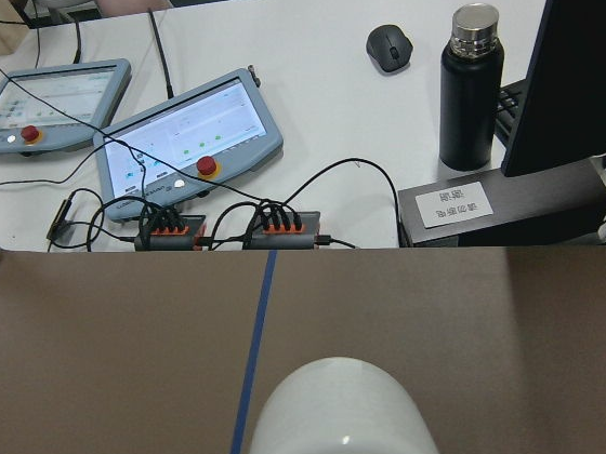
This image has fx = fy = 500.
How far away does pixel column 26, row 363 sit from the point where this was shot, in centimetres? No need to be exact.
It's roughly 57 cm from the lens.
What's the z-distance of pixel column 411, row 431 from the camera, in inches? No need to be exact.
That's 6 in.
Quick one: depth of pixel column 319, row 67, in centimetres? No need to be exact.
Its depth is about 90 cm.
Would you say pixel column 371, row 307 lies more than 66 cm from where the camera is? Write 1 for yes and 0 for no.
0
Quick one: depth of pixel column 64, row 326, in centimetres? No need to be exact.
Roughly 58 cm.
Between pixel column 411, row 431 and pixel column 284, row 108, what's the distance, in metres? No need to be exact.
Roughly 0.75 m.
